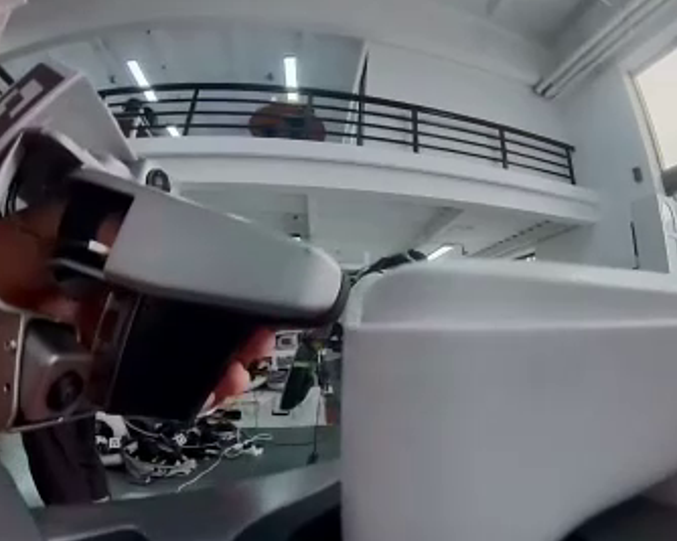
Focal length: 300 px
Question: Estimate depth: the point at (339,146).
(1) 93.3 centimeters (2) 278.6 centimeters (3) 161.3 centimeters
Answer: (2) 278.6 centimeters

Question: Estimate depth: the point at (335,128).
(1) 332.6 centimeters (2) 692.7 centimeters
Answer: (1) 332.6 centimeters

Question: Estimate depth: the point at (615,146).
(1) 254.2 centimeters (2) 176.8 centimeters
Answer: (1) 254.2 centimeters

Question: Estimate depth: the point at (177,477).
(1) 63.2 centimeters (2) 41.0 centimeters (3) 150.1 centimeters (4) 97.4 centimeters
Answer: (3) 150.1 centimeters

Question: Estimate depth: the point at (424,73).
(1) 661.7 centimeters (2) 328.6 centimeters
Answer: (2) 328.6 centimeters

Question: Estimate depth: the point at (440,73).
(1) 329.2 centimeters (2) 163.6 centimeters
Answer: (1) 329.2 centimeters

